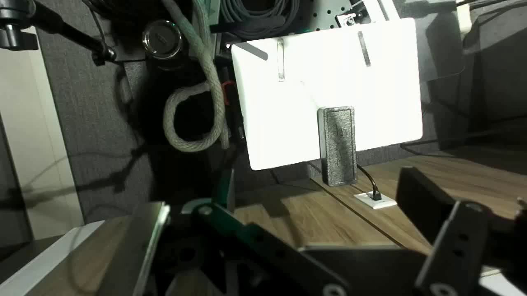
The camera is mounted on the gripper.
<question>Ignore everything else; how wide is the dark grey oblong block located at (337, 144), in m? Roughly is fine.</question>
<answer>0.06 metres</answer>
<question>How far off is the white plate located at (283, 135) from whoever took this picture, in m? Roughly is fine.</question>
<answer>0.48 metres</answer>
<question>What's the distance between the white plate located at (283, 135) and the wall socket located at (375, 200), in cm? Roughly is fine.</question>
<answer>64 centimetres</answer>
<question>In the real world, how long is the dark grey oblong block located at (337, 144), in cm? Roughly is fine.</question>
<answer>13 centimetres</answer>
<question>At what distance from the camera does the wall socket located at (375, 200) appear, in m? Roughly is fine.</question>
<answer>1.00 metres</answer>
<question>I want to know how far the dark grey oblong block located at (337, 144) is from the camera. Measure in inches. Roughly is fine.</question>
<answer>19 inches</answer>
